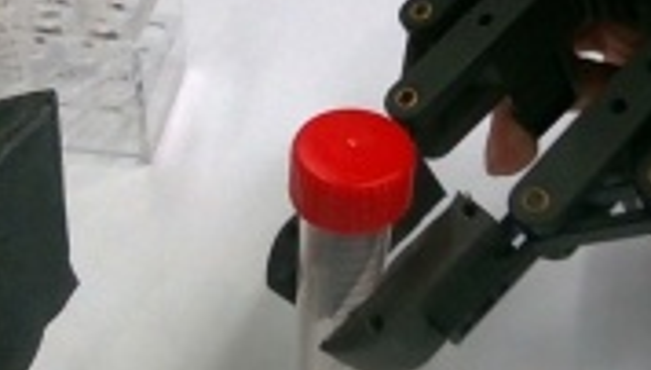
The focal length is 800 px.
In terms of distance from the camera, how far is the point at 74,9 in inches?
12.90

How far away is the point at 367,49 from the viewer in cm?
44.4

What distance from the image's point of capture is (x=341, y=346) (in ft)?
0.50

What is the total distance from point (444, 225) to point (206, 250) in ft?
0.63

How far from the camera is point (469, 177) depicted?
1.216ft

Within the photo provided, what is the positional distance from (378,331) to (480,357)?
15.8 centimetres

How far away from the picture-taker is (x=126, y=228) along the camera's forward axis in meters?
0.33

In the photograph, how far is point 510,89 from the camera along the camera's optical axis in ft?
0.61

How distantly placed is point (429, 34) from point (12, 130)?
0.11m

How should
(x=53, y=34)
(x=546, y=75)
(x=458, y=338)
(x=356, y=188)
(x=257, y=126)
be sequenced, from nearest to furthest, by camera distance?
(x=356, y=188) < (x=458, y=338) < (x=546, y=75) < (x=53, y=34) < (x=257, y=126)

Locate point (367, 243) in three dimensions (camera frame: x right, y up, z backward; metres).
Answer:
(0.007, -0.010, -0.143)

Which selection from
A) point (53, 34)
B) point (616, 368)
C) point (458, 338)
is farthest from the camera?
point (53, 34)

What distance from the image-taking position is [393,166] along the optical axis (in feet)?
0.44

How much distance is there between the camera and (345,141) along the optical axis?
0.451 ft

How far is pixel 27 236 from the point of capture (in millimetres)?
94

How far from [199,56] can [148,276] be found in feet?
0.51

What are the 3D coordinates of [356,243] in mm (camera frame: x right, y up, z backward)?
(5, -10, -142)

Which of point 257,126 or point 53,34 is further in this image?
point 257,126

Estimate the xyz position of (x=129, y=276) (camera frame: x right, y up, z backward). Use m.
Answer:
(-0.077, -0.035, -0.315)

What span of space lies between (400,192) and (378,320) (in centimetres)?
2.8

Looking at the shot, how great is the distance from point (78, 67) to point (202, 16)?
0.462ft

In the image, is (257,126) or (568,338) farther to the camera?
(257,126)
